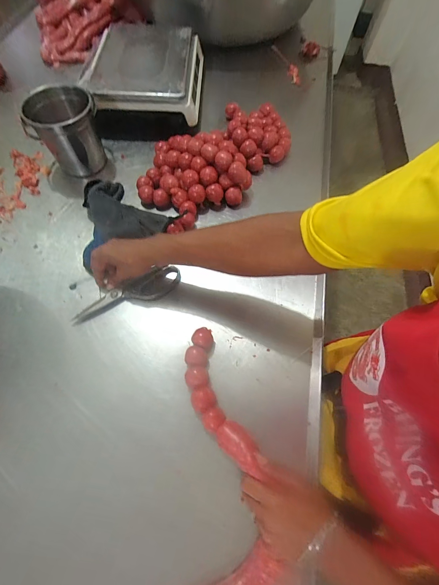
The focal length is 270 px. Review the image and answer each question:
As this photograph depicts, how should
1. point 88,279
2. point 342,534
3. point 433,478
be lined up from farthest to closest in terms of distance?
point 88,279, point 342,534, point 433,478

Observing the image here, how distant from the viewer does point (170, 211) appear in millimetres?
596

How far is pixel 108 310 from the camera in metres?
0.492

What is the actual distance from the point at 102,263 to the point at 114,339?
13.4cm

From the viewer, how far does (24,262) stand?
21.26 inches

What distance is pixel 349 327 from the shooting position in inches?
51.93

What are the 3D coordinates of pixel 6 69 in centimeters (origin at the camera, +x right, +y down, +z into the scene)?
(-57.0, -59.7, 73.2)

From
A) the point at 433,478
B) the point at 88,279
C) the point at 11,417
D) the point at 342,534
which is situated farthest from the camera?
the point at 88,279

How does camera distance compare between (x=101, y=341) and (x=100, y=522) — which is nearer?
(x=100, y=522)

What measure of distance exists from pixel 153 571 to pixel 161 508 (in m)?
0.063

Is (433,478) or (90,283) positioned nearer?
(433,478)

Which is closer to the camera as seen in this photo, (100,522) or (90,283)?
(100,522)

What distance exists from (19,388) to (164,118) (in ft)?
2.106

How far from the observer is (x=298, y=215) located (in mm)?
355

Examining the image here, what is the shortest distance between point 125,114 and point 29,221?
0.334 meters

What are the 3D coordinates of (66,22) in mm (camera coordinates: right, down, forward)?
(-469, -827, 838)

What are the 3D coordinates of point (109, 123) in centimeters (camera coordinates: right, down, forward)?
(-26.8, -41.4, 66.9)

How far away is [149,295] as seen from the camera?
0.504 meters

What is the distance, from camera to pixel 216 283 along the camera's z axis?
1.741ft

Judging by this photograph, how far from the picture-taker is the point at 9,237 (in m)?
0.559

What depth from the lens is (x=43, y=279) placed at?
1.722 ft

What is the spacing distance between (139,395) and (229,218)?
1.302 feet

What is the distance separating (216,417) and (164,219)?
1.293 ft
